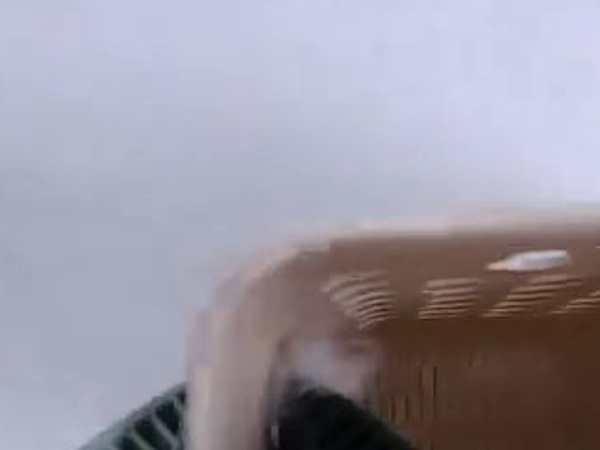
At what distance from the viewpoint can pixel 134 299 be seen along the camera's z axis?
0.25m

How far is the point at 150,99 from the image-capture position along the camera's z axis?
0.26 meters

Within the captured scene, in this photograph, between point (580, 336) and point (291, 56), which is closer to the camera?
point (580, 336)

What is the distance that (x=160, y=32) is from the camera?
0.27 meters

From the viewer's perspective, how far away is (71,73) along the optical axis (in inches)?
10.33

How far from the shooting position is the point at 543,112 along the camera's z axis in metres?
0.26

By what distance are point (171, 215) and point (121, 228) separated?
16mm

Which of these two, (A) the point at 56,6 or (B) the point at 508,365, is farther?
(A) the point at 56,6

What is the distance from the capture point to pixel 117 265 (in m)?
0.25

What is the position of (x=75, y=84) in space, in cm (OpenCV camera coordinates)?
(-7.1, -4.4, 26.2)

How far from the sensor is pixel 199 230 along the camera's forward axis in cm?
25.3

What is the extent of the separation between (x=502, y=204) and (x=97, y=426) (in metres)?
0.14

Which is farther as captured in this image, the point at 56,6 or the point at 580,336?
the point at 56,6

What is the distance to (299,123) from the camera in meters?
0.26

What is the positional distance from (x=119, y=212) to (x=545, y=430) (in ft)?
0.45

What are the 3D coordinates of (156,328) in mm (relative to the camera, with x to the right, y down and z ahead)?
(-43, 31, 248)

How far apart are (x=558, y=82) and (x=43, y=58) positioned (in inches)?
6.29

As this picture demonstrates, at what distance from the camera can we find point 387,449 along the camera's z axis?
0.375ft

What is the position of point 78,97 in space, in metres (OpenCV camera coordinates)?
(-0.069, -0.040, 0.261)

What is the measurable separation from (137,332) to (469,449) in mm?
101

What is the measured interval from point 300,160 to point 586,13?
0.324 ft
